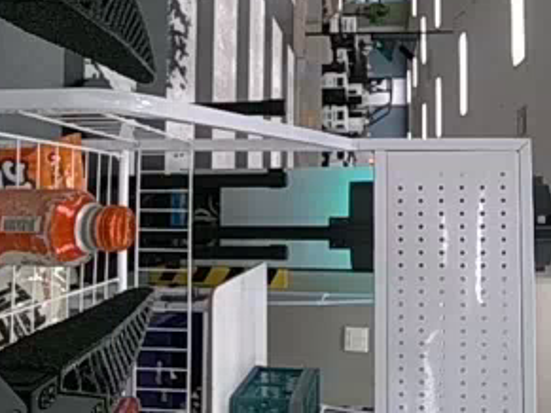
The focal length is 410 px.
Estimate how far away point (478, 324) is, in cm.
49.7
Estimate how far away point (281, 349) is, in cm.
216.7
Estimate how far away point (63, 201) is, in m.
0.33
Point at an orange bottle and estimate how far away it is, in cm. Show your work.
Position in the image: (38, 228)
Edge pixels: (53, 190), (53, 266)
Span in pixels = 266 - 190 = 76 px
True span ~ 6.1 cm
Depth = focal length * true span / span in pixels = 410 * 6.1 / 76 = 32.9 cm
